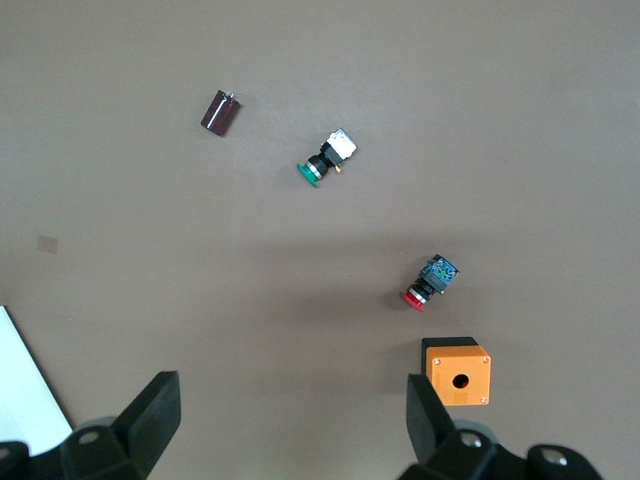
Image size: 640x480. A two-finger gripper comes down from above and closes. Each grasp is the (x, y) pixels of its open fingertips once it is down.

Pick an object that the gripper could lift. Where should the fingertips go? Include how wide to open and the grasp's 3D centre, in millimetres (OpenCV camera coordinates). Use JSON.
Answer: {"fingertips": [[313, 143], [343, 176]], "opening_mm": 60, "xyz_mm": [8, -110, 521]}

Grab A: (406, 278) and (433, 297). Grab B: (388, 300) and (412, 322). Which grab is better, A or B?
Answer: A

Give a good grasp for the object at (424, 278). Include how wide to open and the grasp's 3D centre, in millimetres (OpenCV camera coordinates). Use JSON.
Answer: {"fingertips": [[408, 261], [453, 291]], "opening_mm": 78, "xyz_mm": [152, 50, 544]}

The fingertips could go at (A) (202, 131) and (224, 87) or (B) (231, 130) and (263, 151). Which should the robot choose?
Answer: A

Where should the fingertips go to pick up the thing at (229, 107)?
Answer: [[205, 104], [237, 124]]

